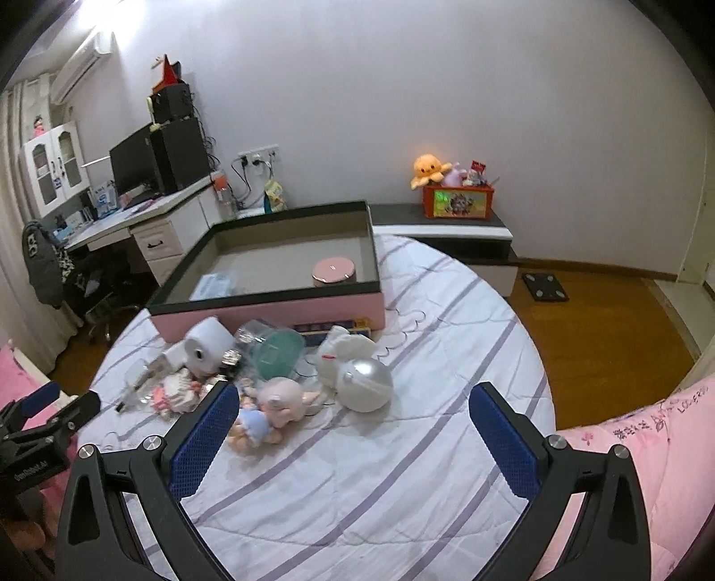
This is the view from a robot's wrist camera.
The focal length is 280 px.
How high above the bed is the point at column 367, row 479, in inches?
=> Approximately 0 inches
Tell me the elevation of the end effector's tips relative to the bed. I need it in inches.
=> Approximately 4 inches
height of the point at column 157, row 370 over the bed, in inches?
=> Approximately 1 inch
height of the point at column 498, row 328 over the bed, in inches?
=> Approximately 0 inches
